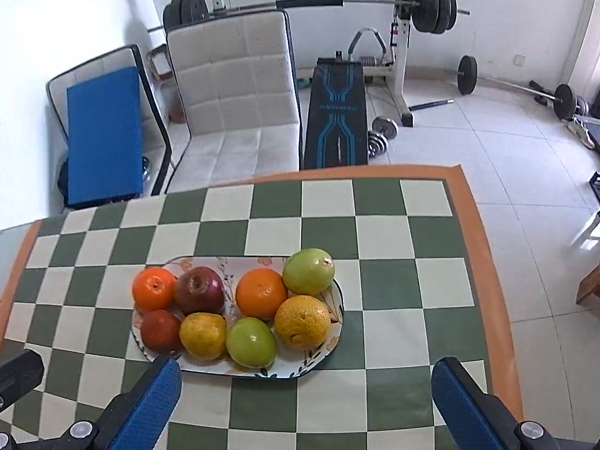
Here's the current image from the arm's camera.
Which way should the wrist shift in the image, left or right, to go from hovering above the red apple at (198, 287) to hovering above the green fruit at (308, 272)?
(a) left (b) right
(b)
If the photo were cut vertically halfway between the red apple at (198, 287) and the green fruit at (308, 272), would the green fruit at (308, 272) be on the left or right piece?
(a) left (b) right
(b)
